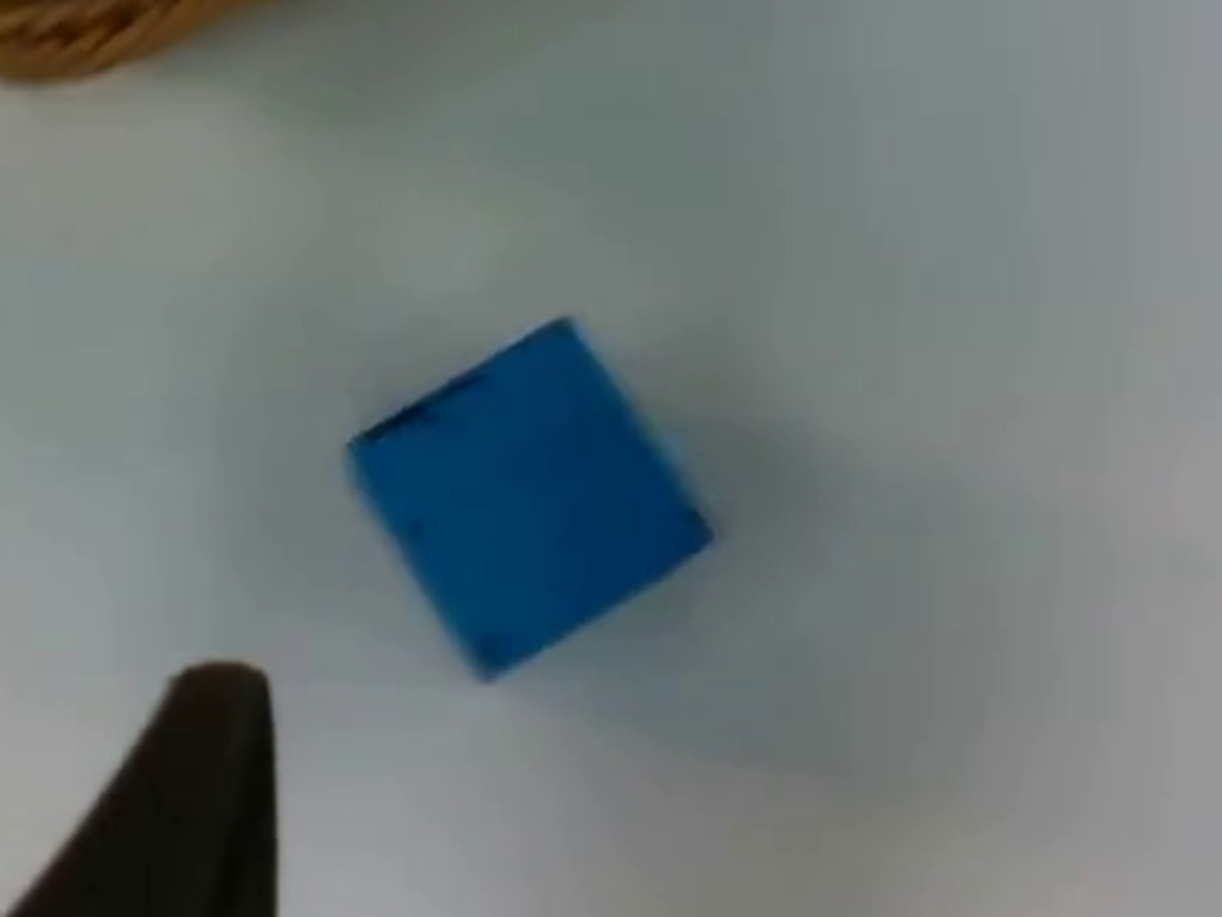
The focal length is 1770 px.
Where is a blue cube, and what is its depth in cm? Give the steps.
Position in the image: (528, 496)
Edge pixels: (455, 378), (602, 612)
Apparent span = sqrt((602 - 455)**2 + (612 - 378)**2) = 276 px
True span ~ 5.0 cm
Depth = focal length * true span / apparent span = 1770 * 5.0 / 276 = 32.1 cm
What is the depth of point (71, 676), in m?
0.37
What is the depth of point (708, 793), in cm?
35.5
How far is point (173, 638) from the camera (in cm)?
36.7
